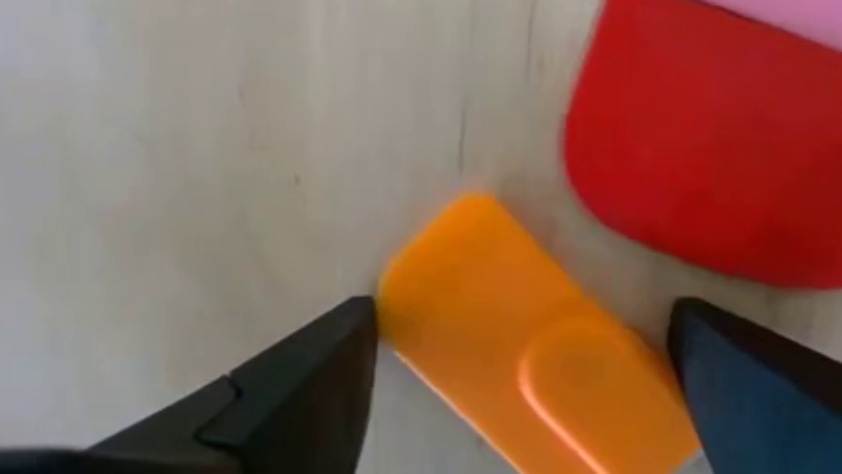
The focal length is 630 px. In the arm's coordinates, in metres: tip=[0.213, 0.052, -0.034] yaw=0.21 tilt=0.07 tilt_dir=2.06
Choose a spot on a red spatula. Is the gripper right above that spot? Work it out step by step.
Red spatula: at (763, 155)
Where the gripper would land: (529, 324)
Gap right in the picture ≈ 0.036 m
Gap up in the picture ≈ 0.031 m
Picture right, in the arm's axes = (cos(yaw), sin(yaw)) = (cos(0.21), sin(0.21)) = (0.978, 0.208)
Picture up, in the arm's axes = (-sin(yaw), cos(yaw)) = (-0.208, 0.978)
Move = gap right × picture right + gap up × picture up = 0.036 × (0.978, 0.208) + 0.031 × (-0.208, 0.978) = (0.029, 0.038) m
Goal = tip + move = (0.213, 0.052) + (0.029, 0.038) = (0.242, 0.090) m
Length of the move = √(0.029² + 0.038²) = 0.048 m
Lined up (within 0.02 m)? 0.048 ≥ 0.02, so no
